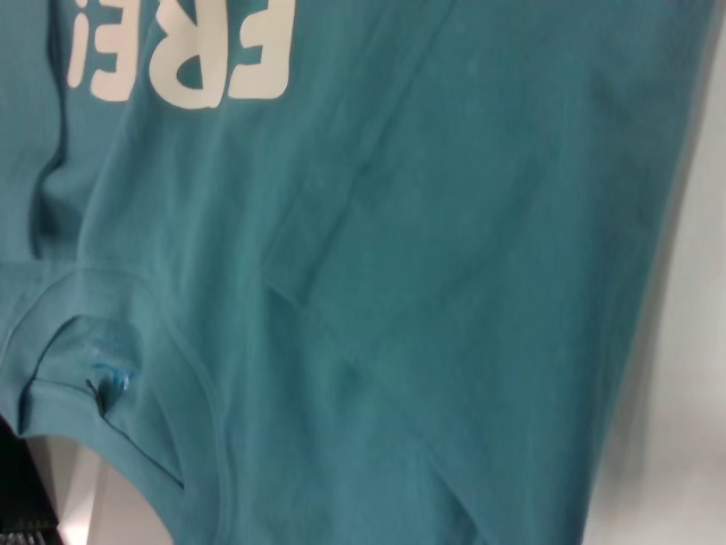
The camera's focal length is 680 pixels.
What distance separates the spot at [48, 23] from the camera (centimeters)? Don't use digits. thirty-six centimetres
